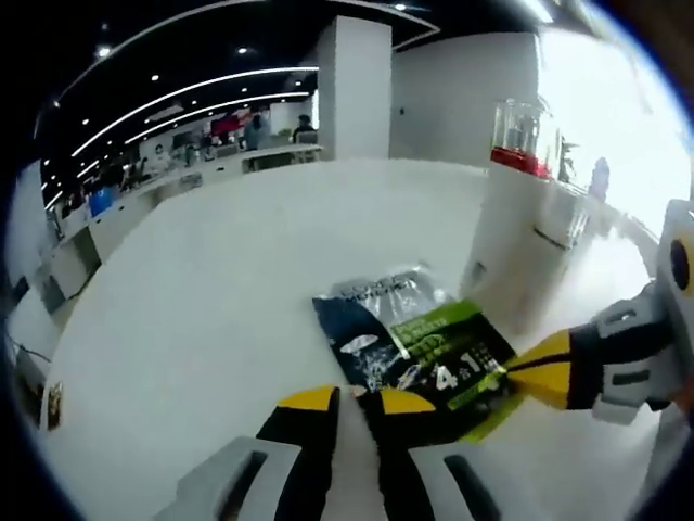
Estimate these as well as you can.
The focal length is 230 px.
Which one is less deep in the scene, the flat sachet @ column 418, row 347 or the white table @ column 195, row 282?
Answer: flat sachet
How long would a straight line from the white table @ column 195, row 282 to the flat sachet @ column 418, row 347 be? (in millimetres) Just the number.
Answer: 228
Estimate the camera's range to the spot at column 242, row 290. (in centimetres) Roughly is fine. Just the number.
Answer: 20
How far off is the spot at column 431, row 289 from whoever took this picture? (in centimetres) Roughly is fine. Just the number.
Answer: 20
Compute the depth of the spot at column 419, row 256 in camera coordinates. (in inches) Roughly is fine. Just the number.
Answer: 10
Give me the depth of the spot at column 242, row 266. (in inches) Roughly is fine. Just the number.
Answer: 9
